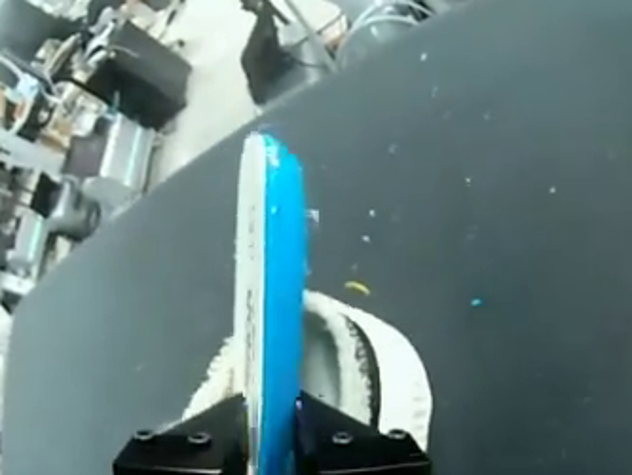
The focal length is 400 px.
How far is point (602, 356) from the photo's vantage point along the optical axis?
0.113 meters

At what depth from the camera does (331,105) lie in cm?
24.0

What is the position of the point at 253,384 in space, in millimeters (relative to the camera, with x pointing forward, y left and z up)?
(96, 15, -37)

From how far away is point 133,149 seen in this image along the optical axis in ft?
6.175

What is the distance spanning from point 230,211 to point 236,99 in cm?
166.1

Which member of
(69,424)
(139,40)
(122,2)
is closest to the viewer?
(69,424)

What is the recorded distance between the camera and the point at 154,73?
1920 mm

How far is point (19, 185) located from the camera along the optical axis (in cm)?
298.6

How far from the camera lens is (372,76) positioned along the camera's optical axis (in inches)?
9.01

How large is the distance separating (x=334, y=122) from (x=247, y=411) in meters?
0.180

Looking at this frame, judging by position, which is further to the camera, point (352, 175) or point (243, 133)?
point (243, 133)

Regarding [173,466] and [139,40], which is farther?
[139,40]

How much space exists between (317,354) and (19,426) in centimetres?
49.3

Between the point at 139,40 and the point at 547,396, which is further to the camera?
the point at 139,40

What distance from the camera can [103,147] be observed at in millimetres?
1754

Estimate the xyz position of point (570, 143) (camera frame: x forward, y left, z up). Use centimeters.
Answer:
(14.6, -11.2, 4.1)

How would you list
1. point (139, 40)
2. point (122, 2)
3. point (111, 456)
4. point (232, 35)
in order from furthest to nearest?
point (122, 2)
point (232, 35)
point (139, 40)
point (111, 456)

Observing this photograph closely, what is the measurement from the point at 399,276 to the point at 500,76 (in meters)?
0.114

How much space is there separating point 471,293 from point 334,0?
3.083 ft

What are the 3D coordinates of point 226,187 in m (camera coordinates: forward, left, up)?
(0.272, 0.061, 0.035)

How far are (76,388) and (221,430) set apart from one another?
308 millimetres

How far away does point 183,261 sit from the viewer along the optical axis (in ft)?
0.889

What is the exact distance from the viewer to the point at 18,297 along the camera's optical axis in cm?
102.9
